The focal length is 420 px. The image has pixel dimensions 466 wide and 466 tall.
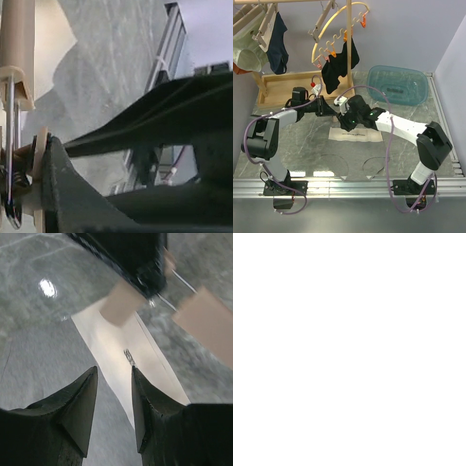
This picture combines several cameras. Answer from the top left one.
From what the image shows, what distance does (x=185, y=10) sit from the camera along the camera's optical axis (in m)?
0.83

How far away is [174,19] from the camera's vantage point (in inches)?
31.61

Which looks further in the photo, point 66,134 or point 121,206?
point 66,134

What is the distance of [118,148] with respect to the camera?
0.19 meters

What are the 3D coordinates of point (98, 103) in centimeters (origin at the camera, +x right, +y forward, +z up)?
(-2.0, 47.6, 1.5)

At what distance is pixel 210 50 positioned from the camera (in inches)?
34.94

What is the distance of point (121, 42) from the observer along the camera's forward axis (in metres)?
0.56

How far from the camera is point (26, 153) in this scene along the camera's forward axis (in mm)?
142

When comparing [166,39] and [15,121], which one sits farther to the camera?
[166,39]

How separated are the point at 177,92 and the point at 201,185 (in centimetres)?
4.8

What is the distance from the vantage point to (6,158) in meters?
0.13

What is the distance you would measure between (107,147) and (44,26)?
0.22 m

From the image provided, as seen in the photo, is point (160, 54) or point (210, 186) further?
point (160, 54)

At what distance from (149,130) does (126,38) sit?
1.328ft

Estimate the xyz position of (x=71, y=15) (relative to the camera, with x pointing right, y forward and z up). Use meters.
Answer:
(-0.047, 0.435, 0.107)

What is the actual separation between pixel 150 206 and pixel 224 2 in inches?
26.90

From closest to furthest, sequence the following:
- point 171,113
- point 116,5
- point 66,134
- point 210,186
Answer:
point 171,113, point 210,186, point 66,134, point 116,5

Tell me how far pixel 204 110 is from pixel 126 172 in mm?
372

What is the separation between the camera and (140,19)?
63.4 centimetres

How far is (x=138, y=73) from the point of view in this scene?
61.0cm

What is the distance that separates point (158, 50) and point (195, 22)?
0.606 ft

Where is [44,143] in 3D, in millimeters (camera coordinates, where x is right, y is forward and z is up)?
(-23, 131, -9)

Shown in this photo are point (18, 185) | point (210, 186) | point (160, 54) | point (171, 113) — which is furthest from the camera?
point (160, 54)
